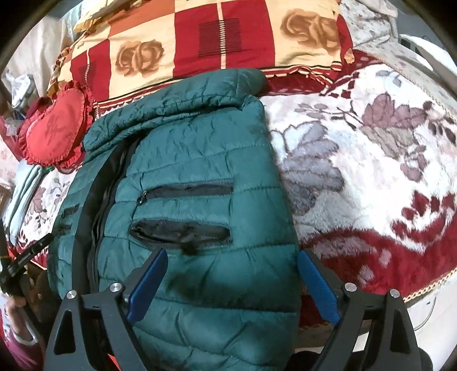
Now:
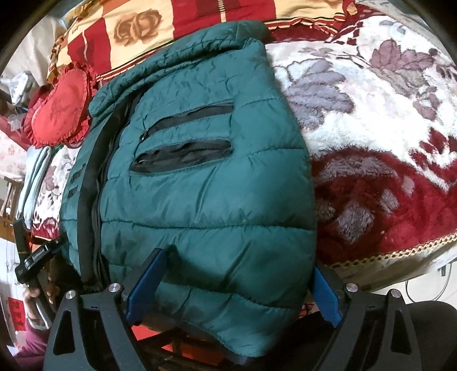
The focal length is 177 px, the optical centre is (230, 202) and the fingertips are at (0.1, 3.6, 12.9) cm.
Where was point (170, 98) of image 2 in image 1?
[169, 160]
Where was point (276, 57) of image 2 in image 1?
[273, 118]
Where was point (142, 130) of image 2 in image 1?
[140, 191]
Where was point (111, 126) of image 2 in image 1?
[106, 173]
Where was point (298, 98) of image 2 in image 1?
[293, 175]
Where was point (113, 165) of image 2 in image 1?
[110, 222]
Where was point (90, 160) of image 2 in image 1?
[85, 205]
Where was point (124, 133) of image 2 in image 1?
[120, 188]
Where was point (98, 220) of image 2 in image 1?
[95, 273]
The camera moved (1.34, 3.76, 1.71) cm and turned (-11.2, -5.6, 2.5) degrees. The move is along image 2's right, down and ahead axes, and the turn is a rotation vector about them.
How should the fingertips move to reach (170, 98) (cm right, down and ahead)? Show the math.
In image 1: (169, 160)
Lens distortion: too large to triangulate
Depth by eye: about 17.0 cm
Right of the camera: about -6.8 cm
Down from the camera: about -12.0 cm
Offset = (right, down, depth) - fingertips = (-6.8, -12.0, 17.0) - (0.1, 3.6, 12.9) = (-6.9, -15.6, 4.1) cm
Between the fingers? no
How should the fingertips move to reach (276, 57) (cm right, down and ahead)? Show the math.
In image 1: (273, 118)
Lens distortion: too large to triangulate
Depth by eye: about 18.8 cm
Right of the camera: about 6.7 cm
Down from the camera: about -21.2 cm
Offset = (right, down, depth) - fingertips = (6.7, -21.2, 18.8) - (0.1, 3.6, 12.9) = (6.6, -24.8, 5.9) cm
Between the fingers? no
